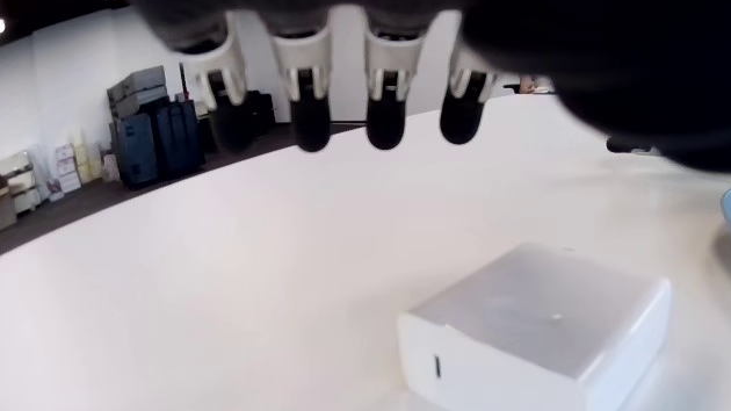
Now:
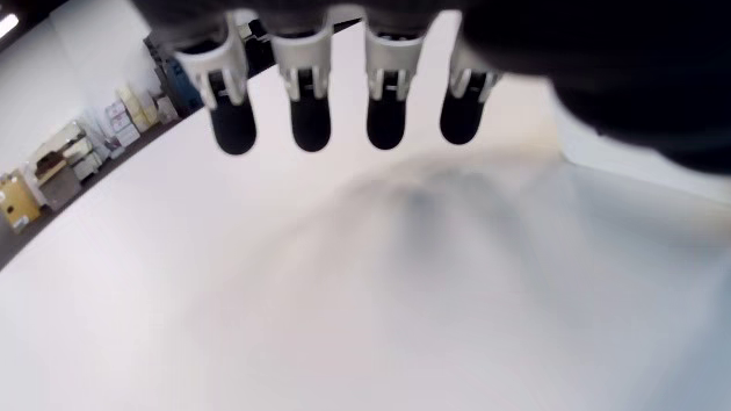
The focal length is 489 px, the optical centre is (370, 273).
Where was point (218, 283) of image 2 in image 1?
out of view
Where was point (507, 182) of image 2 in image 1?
[347, 399]
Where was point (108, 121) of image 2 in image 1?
[55, 162]
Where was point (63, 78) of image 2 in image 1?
[26, 104]
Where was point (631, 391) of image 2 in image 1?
out of view
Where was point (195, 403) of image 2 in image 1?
out of view
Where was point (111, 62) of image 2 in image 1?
[73, 103]
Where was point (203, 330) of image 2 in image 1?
out of view
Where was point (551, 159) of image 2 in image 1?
[397, 381]
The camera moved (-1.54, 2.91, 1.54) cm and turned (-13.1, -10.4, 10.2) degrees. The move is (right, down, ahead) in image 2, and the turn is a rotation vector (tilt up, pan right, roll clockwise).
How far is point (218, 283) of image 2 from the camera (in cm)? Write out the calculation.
Match in image 1: out of view, so can't triangulate
Depth ~ 15.9 cm
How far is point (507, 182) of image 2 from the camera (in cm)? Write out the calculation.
Match in image 1: (347, 399)
Lens distortion: small
With the camera's turn undone = (347, 399) rotated by (13.1, 10.4, -10.2) degrees = (448, 280)
Shift in y = 280 - 182 = 98 px
Pixels from centre = 280 - 273 = 7 px
Depth = (focal length * move down - pixels from centre * move ahead) / shift = (489 * 2.91 - 7 * 1.54) / 98 = (1422.99 - 10.78) / 98 = 1412.21 / 98 = 14.4 cm
